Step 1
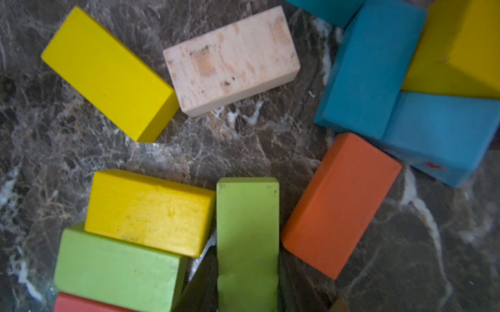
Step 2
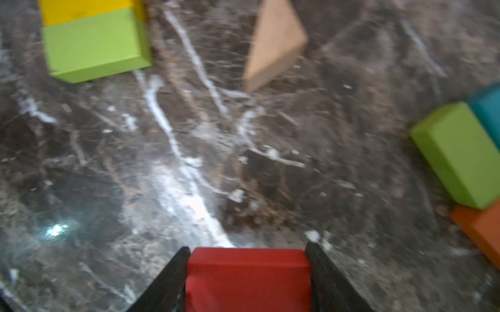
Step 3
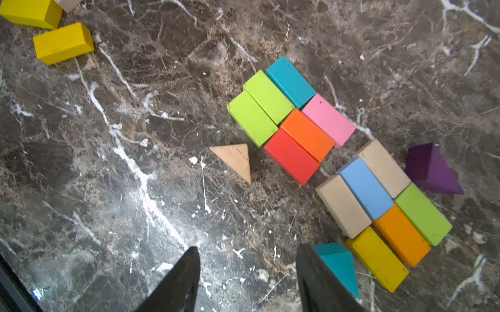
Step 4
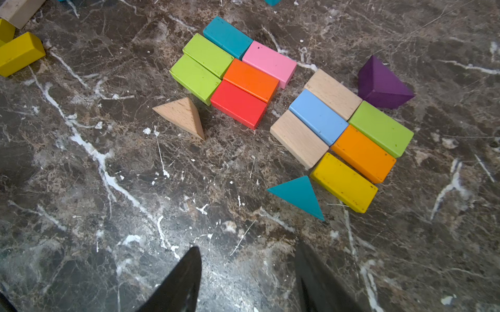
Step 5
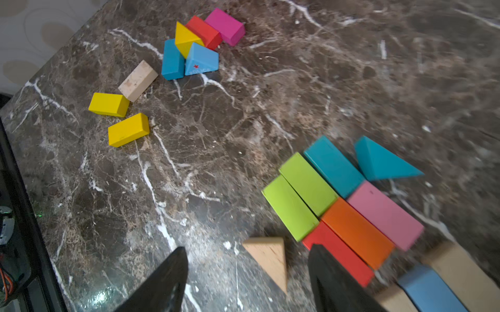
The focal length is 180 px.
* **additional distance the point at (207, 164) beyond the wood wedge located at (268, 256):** 6.6 cm
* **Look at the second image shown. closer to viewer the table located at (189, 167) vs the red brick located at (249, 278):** The red brick
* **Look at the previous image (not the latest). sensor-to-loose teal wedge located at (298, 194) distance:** 16.2 cm
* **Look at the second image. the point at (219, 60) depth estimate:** 12.7 cm
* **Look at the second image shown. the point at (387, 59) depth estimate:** 12.6 cm
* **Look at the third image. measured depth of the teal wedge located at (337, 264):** 17.0 cm
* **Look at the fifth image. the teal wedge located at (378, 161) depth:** 16.6 cm
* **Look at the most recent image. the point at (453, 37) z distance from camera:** 20.5 cm
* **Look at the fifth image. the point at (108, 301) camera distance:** 22.2 cm
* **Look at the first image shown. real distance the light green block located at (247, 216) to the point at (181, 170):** 4.5 cm
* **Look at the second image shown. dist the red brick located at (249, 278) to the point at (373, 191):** 10.8 cm
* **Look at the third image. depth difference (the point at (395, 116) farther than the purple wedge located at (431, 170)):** 3.8 cm
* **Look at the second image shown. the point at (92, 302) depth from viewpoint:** 13.4 cm
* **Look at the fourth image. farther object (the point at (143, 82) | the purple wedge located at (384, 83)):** The point at (143, 82)
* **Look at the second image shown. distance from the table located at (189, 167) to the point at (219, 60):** 7.6 cm
